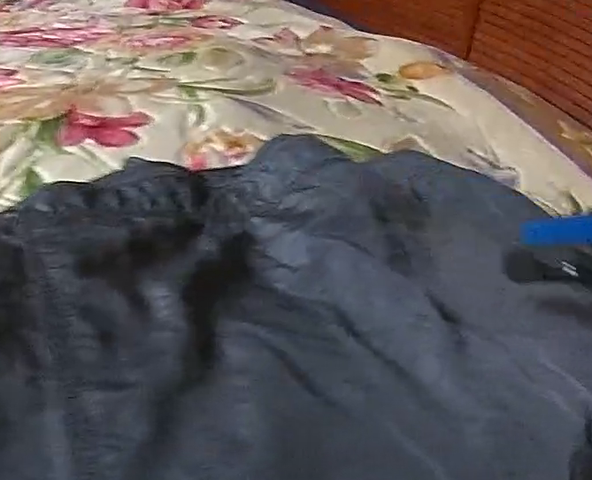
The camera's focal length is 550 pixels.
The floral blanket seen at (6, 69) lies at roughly 630 millimetres from the camera.
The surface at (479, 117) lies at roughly 743 millimetres from the camera.
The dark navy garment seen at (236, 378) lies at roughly 194 millimetres from the camera.
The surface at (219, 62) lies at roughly 712 millimetres from the camera.
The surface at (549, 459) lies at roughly 184 millimetres from the camera.
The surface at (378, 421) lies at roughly 189 millimetres from the camera.
